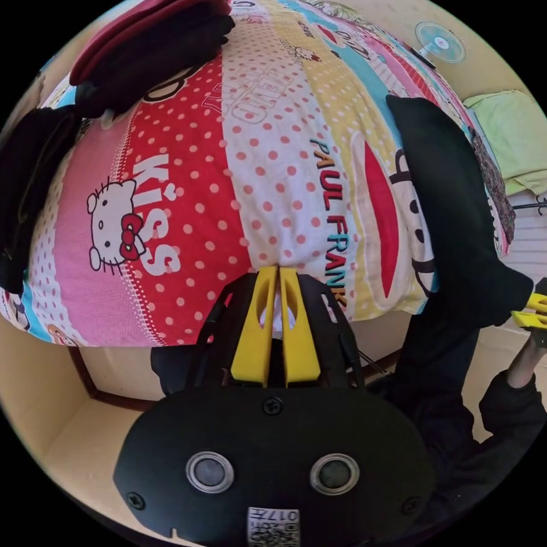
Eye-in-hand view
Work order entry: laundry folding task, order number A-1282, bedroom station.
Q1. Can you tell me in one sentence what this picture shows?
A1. A fisheye view from a gripper with yellow fingertips, facing a bed with a colorful cartoon-patterned cover and several dark folded clothes on it.

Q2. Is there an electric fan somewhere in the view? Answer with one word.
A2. Yes

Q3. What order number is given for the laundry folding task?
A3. Order number A-1282

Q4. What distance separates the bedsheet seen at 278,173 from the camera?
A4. approximately 12.7 cm

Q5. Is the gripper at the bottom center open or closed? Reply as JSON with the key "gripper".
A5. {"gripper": "closed"}

